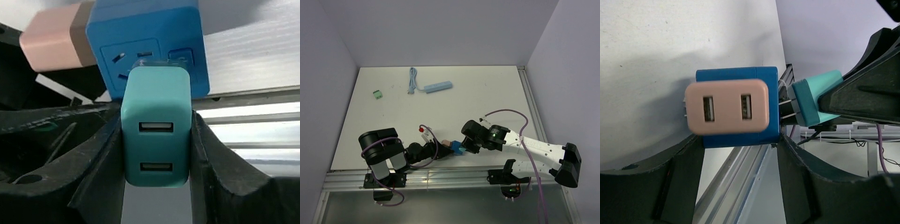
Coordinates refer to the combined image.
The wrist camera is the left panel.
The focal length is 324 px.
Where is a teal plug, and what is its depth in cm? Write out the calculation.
Location: (156, 136)
Endpoints: (156, 66), (156, 186)
Span in the image = 186 - 66 = 120 px
True span: about 5.0 cm
Distance = focal length * true span / span in the image = 324 * 5.0 / 120 = 13.5 cm
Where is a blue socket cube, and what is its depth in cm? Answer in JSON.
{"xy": [147, 29], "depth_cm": 15.9}
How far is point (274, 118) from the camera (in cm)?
25.5
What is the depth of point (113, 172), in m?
0.12
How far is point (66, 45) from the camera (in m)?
0.18
